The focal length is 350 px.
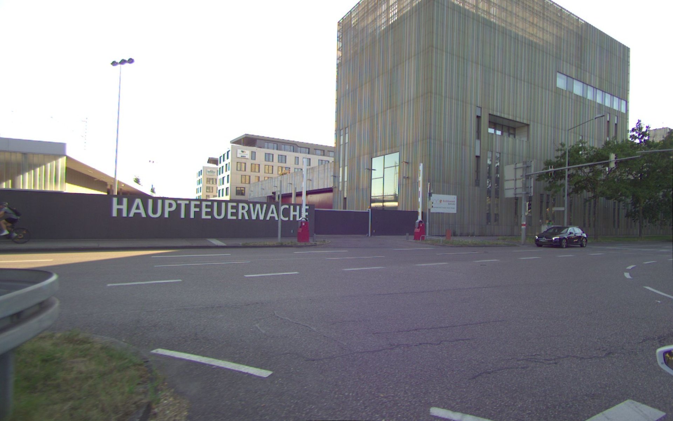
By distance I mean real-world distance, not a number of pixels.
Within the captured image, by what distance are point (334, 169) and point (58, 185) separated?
3170 cm

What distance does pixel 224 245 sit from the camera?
1821 centimetres

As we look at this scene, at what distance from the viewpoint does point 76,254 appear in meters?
12.9

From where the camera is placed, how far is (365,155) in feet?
132

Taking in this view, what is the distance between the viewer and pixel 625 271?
10.6 m

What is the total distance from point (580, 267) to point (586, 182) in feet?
97.1

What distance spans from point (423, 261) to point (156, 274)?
8.48 metres

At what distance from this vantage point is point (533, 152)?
4014cm

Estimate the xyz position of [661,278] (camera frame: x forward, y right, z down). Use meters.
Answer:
(9.34, 8.73, 1.68)

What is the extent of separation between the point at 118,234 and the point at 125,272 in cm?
1253

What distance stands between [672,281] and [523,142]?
3419cm

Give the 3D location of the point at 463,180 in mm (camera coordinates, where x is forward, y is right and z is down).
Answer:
(34030, 12266, -3101)

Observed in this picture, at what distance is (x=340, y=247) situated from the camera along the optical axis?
18.2 meters

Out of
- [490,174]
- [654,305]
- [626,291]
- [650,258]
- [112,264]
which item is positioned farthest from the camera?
[490,174]

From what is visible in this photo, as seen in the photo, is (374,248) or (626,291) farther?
(374,248)

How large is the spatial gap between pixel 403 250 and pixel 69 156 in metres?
19.3

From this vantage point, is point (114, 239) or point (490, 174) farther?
point (490, 174)

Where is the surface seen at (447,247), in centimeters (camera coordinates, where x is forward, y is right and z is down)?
(1911, 598, 185)

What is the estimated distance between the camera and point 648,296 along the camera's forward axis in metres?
7.00

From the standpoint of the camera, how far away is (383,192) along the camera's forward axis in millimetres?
37162

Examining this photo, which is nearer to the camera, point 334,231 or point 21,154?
point 21,154

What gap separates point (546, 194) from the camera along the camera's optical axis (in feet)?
136

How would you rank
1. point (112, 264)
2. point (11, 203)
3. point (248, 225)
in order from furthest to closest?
point (248, 225) > point (11, 203) > point (112, 264)
